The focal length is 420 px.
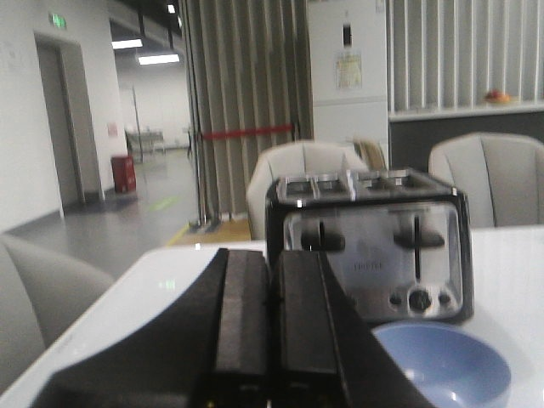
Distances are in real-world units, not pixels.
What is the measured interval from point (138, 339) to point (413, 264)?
1.629 feet

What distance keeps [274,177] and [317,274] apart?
147.7 cm

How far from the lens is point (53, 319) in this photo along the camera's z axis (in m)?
0.69

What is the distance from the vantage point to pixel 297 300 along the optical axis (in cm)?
9.2

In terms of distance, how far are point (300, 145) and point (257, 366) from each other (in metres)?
1.60

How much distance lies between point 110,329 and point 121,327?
0.01 meters

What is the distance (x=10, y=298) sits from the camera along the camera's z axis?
0.65 metres

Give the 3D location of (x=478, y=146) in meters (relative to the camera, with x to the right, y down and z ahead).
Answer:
(0.698, -0.131, 1.426)

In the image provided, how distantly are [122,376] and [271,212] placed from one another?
469mm

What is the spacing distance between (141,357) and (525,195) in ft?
5.07

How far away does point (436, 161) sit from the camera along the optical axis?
1366mm

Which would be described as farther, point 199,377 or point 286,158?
point 286,158

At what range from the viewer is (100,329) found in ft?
1.98

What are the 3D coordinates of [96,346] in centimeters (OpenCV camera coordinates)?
(-23.4, 21.4, 55.9)

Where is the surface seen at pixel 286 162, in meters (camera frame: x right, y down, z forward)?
(0.055, -0.087, 1.614)

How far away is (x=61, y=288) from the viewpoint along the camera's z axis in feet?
2.36

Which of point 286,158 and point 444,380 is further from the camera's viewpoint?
point 286,158

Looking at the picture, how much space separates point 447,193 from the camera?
0.52 metres

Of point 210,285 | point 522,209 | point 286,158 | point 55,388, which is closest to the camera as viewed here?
point 55,388

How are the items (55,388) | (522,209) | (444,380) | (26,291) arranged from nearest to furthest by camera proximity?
(55,388) < (444,380) < (26,291) < (522,209)

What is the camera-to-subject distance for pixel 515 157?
1389 millimetres

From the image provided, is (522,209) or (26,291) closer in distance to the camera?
(26,291)

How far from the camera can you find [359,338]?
0.08 m
